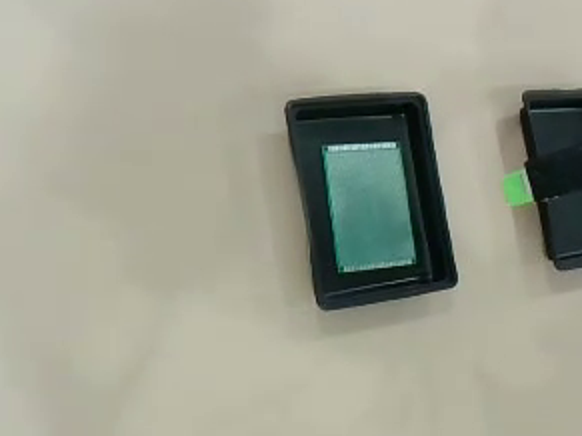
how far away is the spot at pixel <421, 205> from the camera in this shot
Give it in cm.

68.3 cm

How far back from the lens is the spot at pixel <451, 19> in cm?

73.1 cm

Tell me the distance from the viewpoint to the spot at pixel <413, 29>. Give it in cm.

71.7 cm

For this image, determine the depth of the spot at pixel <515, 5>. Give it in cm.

75.8 cm

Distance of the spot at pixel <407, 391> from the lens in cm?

65.5 cm

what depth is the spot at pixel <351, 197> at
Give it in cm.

67.0 cm

